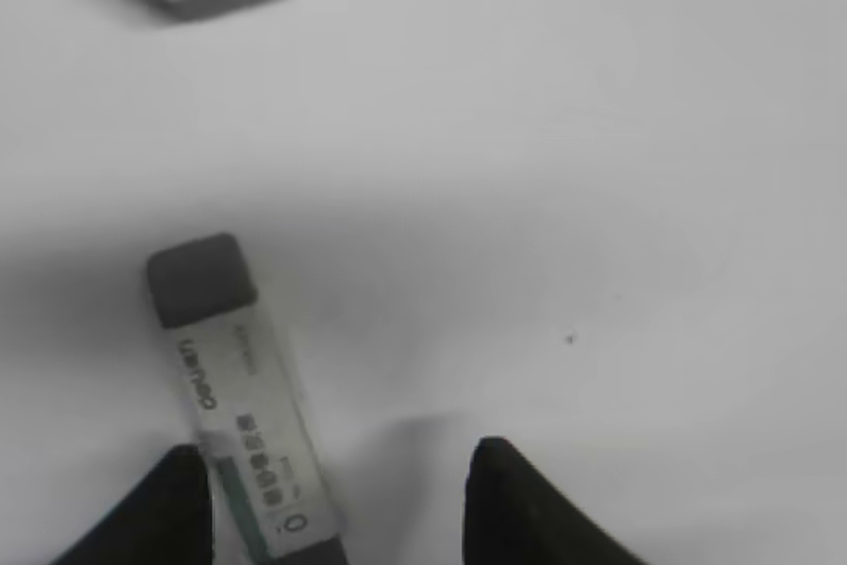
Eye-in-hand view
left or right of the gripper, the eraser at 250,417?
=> Left
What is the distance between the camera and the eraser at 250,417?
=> About 0.117 m
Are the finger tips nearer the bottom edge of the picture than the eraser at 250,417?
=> Yes
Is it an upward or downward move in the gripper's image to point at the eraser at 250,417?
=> Up
